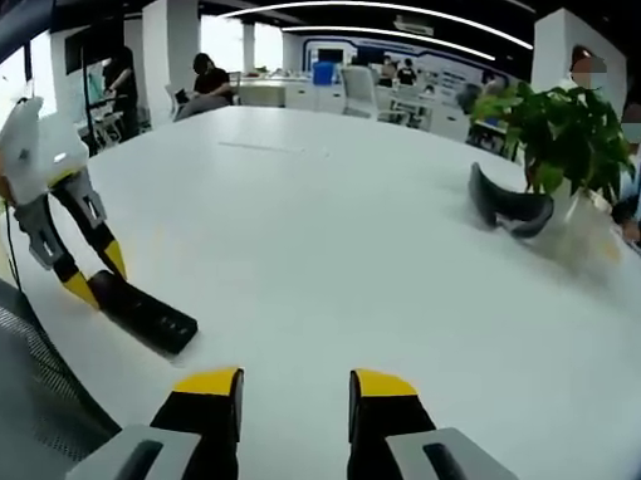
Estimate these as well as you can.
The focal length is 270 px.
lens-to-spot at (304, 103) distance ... 2.59 meters
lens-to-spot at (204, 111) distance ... 2.21 meters
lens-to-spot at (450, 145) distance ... 0.85 meters
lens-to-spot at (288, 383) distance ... 0.18 meters
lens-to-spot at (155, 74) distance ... 2.89 meters
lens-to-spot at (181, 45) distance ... 2.86 meters
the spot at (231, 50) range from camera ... 4.36 meters
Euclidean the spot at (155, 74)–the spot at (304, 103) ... 2.57 meters
